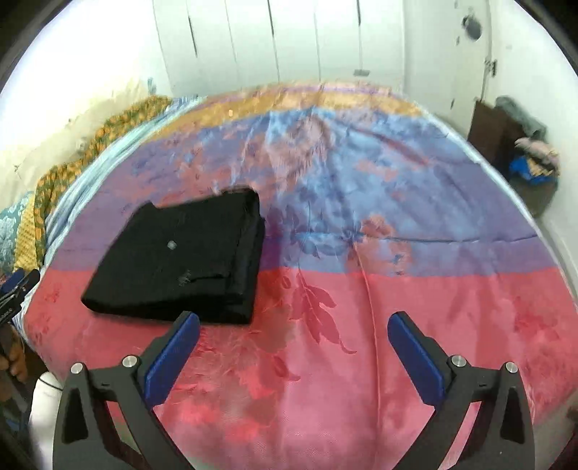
In this photo, of the spot at pixel (189, 316) and the spot at pixel (356, 403), the more distant one is the spot at pixel (356, 403).
Of the spot at pixel (193, 369) and the spot at pixel (160, 374), nearest the camera position is the spot at pixel (160, 374).
The spot at pixel (396, 178) appears at a camera distance of 335 mm.
In this image, the depth of the spot at pixel (467, 233) is roughly 243 mm.
